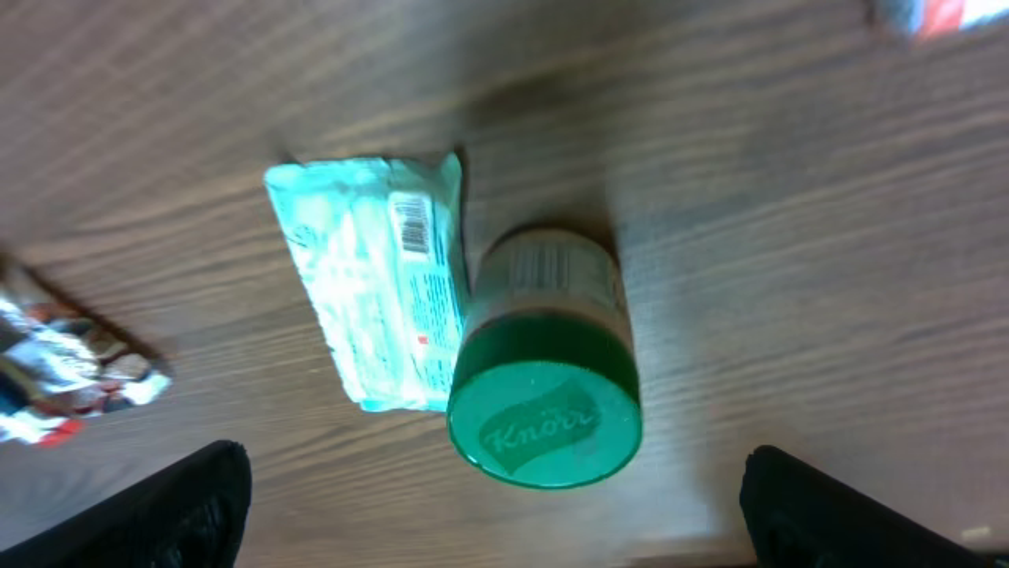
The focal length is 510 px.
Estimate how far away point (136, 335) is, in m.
0.287
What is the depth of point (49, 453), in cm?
36.9
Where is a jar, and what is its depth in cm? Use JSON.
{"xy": [544, 401], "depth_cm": 16.1}
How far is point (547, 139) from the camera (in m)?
0.198
